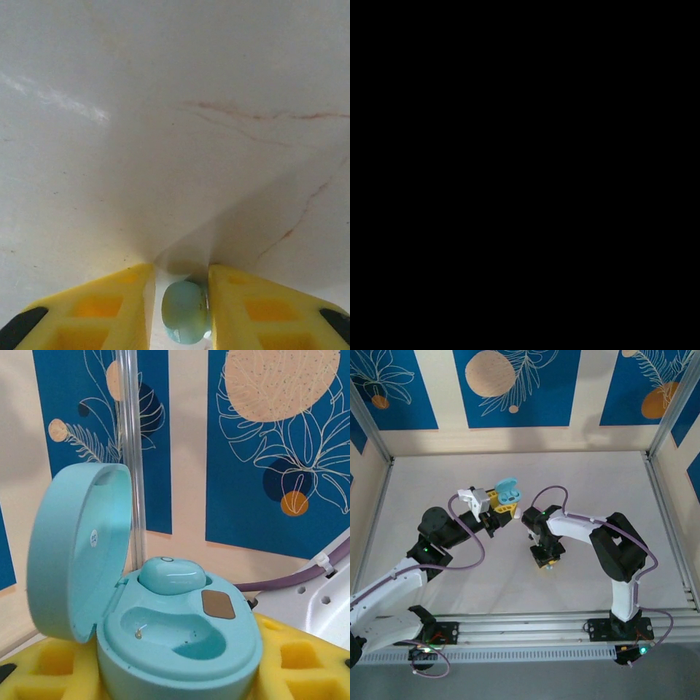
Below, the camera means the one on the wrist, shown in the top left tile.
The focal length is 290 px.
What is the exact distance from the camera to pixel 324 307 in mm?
63

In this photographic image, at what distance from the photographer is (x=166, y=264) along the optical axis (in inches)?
3.52

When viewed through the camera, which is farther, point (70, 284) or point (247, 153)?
point (70, 284)

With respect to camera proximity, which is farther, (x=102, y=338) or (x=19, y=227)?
(x=19, y=227)

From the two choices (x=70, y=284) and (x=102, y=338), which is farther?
(x=70, y=284)

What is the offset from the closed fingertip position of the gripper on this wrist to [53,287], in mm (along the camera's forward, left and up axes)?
(9, 46, -7)

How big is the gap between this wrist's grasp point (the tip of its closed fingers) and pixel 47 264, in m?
0.045

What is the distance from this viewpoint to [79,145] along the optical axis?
67mm

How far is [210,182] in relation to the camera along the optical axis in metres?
0.070

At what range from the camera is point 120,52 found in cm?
5.4

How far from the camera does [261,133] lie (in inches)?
2.41

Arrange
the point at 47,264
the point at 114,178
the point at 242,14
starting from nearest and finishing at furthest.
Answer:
the point at 242,14
the point at 114,178
the point at 47,264

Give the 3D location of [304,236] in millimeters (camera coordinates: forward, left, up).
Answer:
(77, -35, -17)

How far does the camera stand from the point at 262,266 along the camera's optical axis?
0.086 meters

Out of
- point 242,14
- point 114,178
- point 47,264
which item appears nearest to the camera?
point 242,14

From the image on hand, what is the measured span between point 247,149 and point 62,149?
0.043 meters

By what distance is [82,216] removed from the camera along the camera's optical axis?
0.080 m

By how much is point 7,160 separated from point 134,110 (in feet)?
0.120

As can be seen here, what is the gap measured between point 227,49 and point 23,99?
4.4cm

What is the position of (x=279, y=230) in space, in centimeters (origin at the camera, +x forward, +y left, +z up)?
(7.7, -2.8, -1.5)

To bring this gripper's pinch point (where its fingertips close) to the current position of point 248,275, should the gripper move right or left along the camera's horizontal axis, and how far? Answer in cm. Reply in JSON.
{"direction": "right", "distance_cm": 1.9}

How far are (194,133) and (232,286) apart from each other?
0.135 ft

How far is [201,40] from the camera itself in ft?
0.170

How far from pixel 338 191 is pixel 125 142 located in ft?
0.170

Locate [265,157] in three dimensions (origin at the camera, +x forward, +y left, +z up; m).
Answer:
(0.064, -0.020, 0.004)
